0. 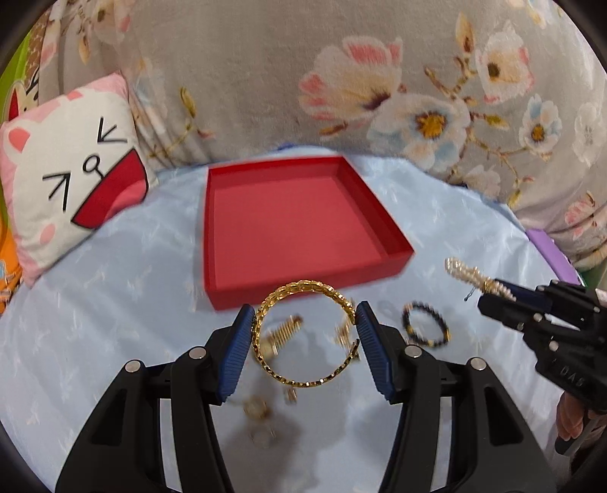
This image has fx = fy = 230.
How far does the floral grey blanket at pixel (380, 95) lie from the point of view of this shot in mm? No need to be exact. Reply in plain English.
338 mm from the camera.
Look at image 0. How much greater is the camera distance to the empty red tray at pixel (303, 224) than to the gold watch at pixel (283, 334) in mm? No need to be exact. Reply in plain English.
Roughly 121 mm farther from the camera.
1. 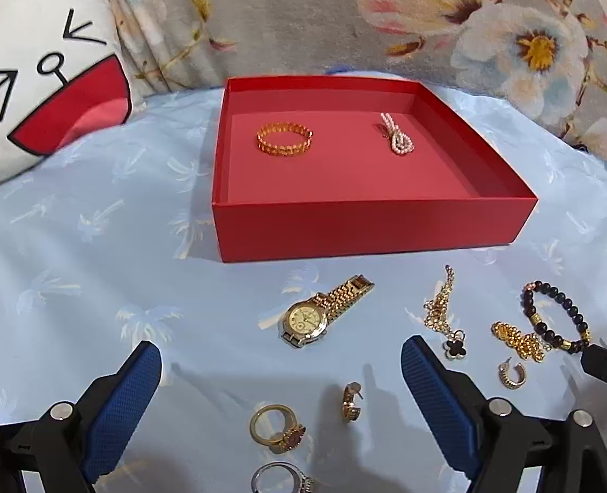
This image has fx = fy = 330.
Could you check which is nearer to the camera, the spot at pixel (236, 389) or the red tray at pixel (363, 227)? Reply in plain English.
The spot at pixel (236, 389) is closer to the camera.
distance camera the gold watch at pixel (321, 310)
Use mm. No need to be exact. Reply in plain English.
That's 172 mm.
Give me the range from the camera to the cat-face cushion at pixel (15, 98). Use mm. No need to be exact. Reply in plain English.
I'd estimate 244 mm.
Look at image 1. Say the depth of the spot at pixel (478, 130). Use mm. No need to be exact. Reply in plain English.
Depth: 364 mm.
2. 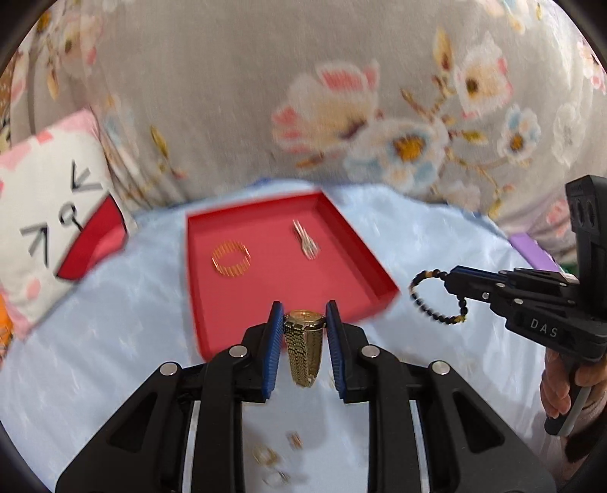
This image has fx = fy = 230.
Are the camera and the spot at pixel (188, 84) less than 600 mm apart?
yep
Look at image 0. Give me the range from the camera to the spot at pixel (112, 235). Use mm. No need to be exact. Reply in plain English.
The spot at pixel (112, 235) sits about 306 mm away.
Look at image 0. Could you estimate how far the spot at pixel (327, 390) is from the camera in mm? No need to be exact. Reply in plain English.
About 186 mm from the camera.
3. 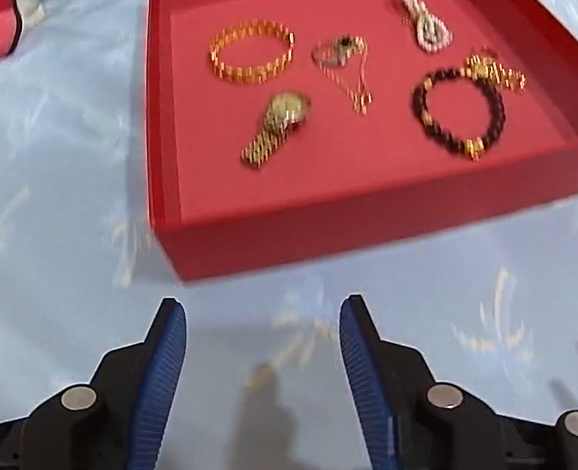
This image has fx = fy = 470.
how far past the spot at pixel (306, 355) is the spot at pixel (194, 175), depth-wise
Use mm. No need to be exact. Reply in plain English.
The spot at pixel (194, 175) is farther by 57 mm.
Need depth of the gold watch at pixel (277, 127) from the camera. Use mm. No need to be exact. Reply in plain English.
I'd say 242 mm.
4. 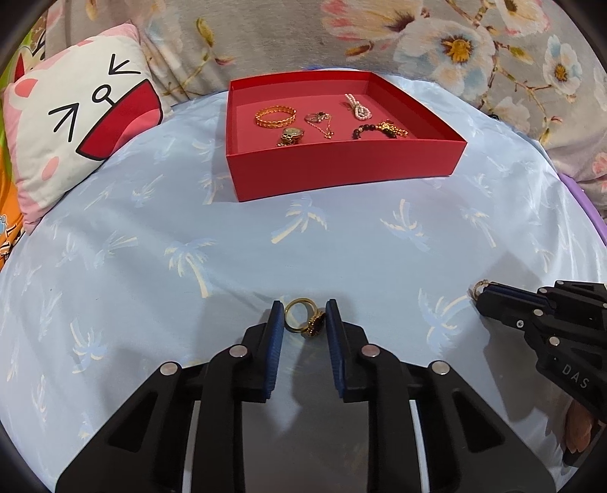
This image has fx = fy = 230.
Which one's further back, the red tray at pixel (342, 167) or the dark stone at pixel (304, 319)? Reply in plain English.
The red tray is the more distant one.
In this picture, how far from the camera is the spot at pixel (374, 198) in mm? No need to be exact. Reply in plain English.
198 mm.
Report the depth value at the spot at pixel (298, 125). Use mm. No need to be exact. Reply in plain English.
The depth is 274 mm.
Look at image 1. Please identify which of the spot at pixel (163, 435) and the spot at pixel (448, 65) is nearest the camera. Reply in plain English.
The spot at pixel (163, 435) is nearer.
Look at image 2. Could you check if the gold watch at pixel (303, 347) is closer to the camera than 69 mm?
nope
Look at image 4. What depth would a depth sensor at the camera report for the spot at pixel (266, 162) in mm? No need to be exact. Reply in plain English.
Close to 167 mm.
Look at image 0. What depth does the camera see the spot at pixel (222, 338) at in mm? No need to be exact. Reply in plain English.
Roughly 90 mm.
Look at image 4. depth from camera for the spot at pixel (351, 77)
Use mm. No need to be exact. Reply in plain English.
Roughly 318 mm.
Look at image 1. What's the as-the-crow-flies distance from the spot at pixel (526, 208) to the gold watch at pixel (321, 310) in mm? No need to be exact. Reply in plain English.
About 182 mm apart.
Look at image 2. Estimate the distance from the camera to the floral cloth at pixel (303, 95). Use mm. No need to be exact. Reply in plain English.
Roughly 319 mm.
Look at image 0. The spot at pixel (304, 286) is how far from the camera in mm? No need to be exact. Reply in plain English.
Its depth is about 132 mm.
